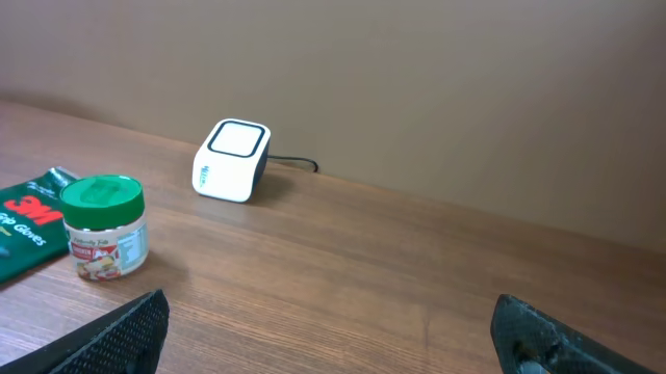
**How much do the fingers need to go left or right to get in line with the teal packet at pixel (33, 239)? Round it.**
Left 30 cm

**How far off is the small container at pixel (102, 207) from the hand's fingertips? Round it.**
28 cm

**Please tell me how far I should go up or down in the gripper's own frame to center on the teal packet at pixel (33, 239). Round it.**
Down 12 cm

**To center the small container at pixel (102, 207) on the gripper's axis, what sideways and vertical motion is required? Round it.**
Left 20 cm and down 7 cm

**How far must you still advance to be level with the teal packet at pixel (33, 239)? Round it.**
21 cm

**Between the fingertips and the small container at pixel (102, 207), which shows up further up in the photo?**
The small container at pixel (102, 207)

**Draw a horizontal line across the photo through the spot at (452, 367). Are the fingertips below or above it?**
Above

